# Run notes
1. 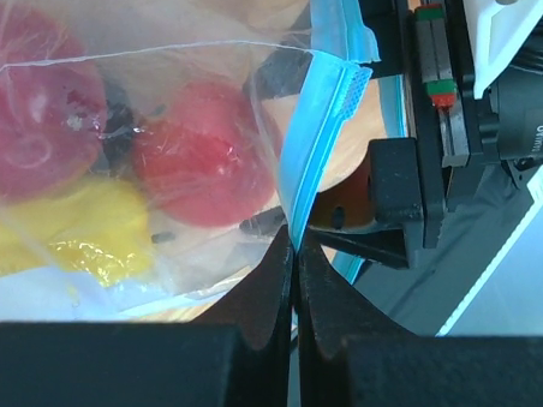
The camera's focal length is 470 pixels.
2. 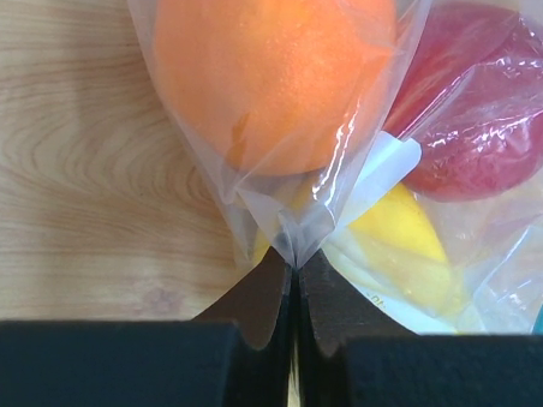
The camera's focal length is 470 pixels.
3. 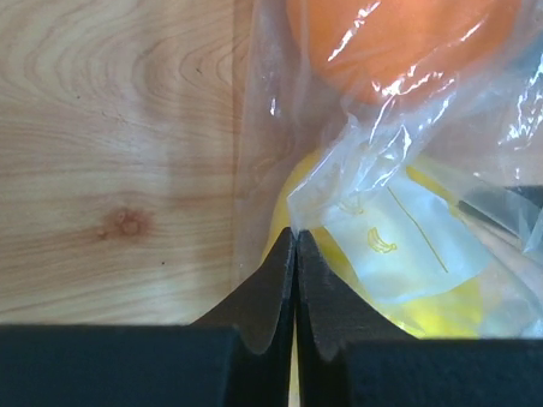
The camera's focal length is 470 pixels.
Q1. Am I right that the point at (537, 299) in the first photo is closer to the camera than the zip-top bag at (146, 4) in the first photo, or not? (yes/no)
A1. No.

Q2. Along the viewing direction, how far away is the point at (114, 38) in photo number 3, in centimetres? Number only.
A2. 14.3

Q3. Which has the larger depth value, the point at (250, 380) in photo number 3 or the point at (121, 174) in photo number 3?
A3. point at (121, 174) in photo number 3

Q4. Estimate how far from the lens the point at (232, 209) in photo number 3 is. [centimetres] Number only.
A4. 17.6

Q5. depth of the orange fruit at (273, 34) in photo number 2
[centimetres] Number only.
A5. 12.0

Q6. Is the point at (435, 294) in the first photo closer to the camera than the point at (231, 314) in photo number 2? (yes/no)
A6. No.

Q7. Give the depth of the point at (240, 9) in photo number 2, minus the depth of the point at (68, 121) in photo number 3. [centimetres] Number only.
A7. -2.2

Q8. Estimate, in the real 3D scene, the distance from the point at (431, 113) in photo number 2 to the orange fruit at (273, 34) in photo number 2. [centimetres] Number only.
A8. 6.8

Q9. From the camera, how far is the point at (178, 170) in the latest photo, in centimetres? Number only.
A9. 16.2

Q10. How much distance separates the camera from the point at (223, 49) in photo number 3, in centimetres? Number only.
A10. 16.3

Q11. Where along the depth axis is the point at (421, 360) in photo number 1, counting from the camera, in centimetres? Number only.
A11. 3.2

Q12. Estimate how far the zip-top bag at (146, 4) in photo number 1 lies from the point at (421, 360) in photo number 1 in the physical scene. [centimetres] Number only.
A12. 28.8

